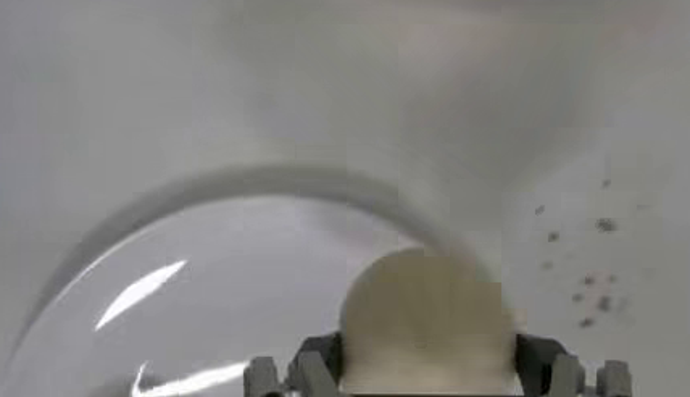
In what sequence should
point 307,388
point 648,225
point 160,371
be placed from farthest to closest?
point 648,225, point 160,371, point 307,388

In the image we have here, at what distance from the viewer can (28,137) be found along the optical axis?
14.23 inches

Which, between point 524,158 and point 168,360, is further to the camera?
point 524,158

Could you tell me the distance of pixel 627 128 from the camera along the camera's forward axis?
1.232 ft

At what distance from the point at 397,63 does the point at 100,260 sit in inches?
9.02

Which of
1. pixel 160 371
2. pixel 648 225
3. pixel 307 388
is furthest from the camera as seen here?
pixel 648 225

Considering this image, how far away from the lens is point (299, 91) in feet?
1.215

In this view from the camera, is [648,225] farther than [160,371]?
Yes

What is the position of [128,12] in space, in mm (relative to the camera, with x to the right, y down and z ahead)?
(-143, -123, 373)

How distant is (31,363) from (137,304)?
0.065 meters

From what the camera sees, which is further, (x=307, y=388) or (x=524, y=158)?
(x=524, y=158)

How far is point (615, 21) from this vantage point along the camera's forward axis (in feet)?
1.261

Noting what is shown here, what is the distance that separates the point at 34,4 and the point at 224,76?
129mm

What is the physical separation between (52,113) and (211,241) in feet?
0.443

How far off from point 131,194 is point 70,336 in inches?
3.66

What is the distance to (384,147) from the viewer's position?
0.368 m

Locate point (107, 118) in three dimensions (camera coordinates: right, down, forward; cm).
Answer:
(-15.3, -5.1, 36.4)

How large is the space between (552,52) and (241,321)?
0.290 metres

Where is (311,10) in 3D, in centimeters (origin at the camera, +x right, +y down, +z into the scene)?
(-2.2, -13.0, 37.7)

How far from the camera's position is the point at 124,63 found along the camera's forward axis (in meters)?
0.369

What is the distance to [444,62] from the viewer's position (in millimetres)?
376

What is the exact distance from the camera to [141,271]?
33.5 centimetres

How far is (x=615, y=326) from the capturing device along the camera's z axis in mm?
359
